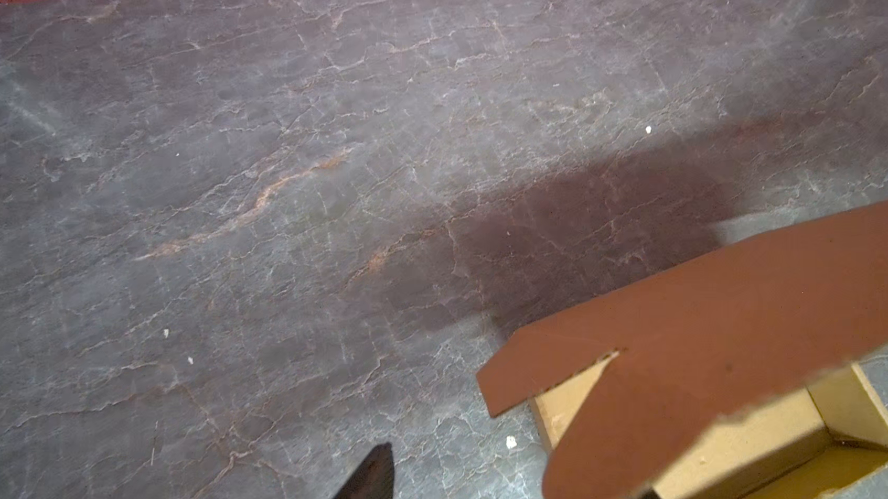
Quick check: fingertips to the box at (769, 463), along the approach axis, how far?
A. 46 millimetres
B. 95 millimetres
B
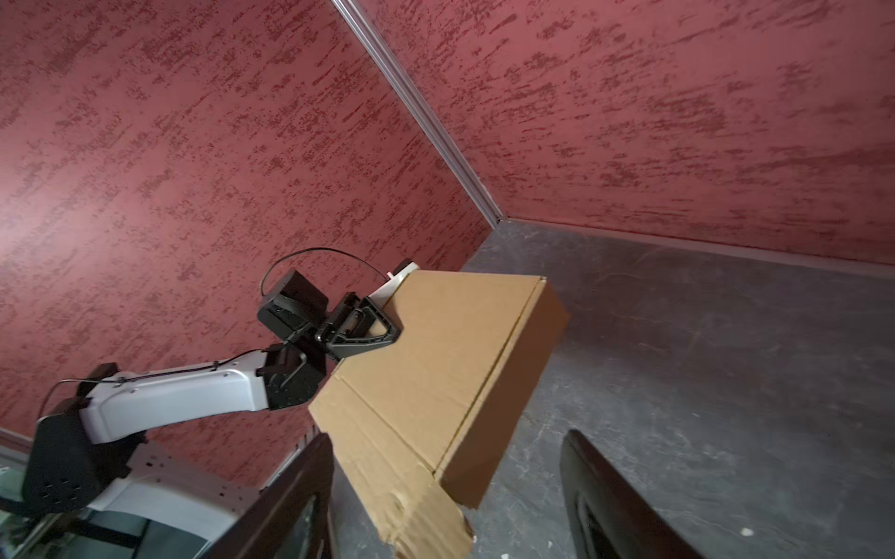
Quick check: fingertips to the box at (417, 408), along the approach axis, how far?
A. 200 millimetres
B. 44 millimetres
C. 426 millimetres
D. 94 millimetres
D
